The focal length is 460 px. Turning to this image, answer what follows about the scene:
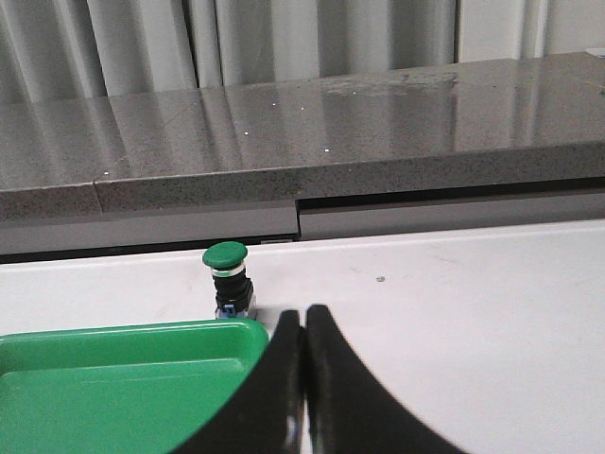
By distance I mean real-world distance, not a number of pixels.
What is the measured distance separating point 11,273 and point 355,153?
1.447 feet

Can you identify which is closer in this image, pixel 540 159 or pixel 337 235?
pixel 540 159

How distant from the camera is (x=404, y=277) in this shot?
1.557ft

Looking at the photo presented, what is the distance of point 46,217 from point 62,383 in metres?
0.239

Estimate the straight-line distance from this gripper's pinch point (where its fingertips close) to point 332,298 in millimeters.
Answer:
341

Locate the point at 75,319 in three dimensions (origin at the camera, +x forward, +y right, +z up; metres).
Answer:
(0.467, -0.231, -0.102)

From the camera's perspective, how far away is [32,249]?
22.79 inches

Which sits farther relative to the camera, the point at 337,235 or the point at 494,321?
the point at 337,235

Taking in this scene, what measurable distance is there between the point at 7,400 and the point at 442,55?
1.028 metres

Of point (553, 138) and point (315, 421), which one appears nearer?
point (315, 421)

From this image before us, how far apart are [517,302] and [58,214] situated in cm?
50.8

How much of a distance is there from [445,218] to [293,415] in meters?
0.512

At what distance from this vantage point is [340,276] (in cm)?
48.7

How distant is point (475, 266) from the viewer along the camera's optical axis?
0.478 m

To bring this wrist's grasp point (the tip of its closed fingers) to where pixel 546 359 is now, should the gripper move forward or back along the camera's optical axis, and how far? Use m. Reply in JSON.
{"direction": "forward", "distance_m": 0.237}

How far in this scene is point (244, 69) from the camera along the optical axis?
1.082m

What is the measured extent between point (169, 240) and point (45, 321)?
0.158 meters

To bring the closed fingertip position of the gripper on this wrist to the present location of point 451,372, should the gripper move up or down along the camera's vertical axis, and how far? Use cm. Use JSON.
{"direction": "down", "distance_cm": 8.5}

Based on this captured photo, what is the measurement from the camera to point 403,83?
2.977ft

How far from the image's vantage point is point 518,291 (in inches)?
17.07

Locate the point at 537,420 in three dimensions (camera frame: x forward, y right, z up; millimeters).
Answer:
(306, 151, -133)

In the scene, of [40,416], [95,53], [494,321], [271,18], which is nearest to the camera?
[40,416]

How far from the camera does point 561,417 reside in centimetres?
30.6

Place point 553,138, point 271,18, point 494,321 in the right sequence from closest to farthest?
point 494,321 → point 553,138 → point 271,18

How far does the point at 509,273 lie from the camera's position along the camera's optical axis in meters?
0.462

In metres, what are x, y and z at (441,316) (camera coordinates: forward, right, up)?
(0.413, 0.121, -0.088)

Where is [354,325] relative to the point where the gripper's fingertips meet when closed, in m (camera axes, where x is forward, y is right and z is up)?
(0.296, 0.042, -0.065)
